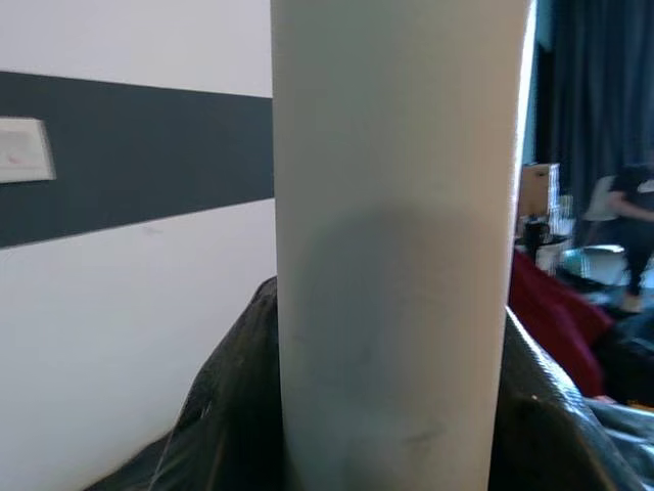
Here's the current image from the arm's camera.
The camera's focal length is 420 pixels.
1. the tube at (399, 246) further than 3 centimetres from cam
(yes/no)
yes
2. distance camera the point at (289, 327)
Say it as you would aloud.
six centimetres
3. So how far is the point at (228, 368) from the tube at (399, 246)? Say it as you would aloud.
three centimetres
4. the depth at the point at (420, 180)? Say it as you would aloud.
six centimetres
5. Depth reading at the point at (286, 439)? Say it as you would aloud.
six centimetres
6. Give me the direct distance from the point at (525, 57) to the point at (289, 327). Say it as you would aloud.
five centimetres
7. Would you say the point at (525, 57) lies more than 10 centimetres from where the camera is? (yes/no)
no
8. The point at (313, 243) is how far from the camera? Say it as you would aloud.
six centimetres
